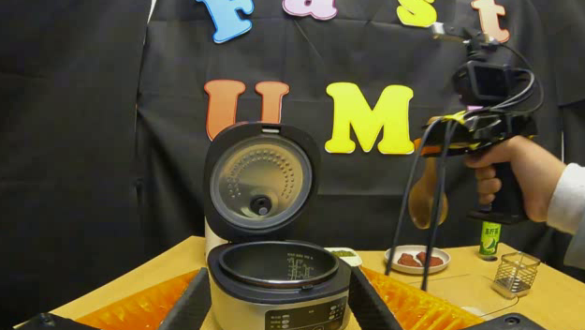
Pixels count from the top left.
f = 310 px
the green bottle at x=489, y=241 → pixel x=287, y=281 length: 71 cm
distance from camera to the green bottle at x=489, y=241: 74 cm
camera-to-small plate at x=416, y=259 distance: 81 cm
